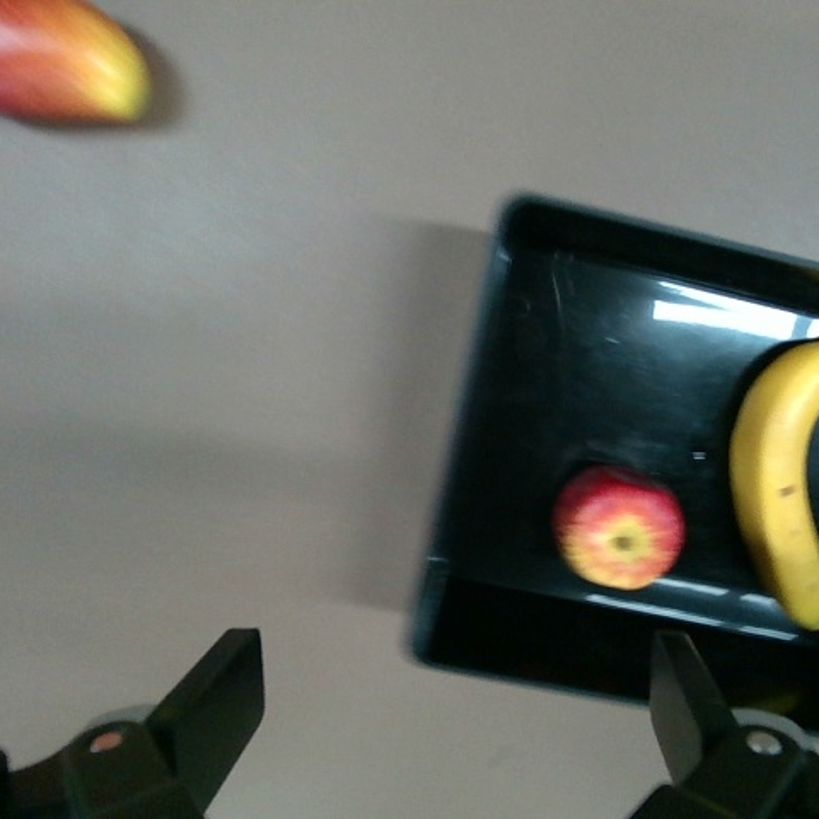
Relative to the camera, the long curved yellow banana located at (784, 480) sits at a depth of 0.391 meters.
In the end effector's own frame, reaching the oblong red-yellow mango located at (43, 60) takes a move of 0.222 meters left, 0.228 meters up and 0.190 meters forward.
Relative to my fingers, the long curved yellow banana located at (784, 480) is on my right.
